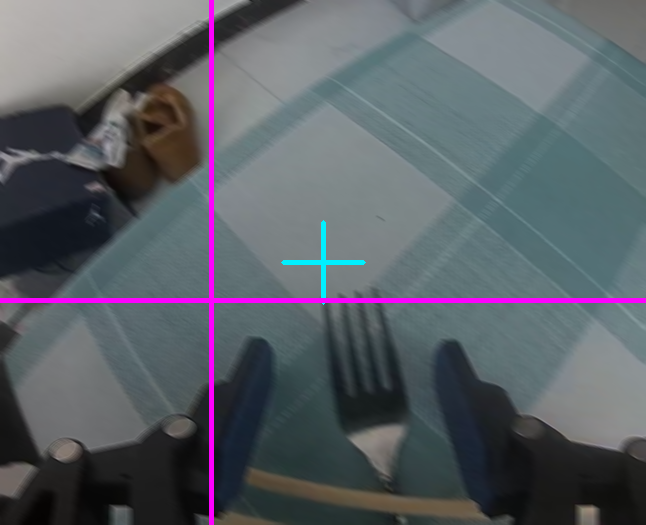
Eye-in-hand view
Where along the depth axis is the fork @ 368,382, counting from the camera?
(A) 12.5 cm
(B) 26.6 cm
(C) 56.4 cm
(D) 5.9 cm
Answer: (A) 12.5 cm
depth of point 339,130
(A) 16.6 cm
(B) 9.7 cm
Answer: (A) 16.6 cm
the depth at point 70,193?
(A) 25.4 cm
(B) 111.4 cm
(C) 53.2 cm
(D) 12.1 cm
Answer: (C) 53.2 cm
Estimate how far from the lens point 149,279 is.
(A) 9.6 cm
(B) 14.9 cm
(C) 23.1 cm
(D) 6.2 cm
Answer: (B) 14.9 cm
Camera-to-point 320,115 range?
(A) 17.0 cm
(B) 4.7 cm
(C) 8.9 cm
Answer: (A) 17.0 cm
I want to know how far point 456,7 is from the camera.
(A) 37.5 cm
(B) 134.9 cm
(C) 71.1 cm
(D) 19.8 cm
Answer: (D) 19.8 cm
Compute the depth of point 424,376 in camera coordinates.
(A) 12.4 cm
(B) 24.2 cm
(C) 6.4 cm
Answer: (A) 12.4 cm
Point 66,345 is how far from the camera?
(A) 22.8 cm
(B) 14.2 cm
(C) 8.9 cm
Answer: (B) 14.2 cm
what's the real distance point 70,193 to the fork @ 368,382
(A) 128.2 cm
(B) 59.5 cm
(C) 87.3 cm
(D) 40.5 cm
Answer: (B) 59.5 cm
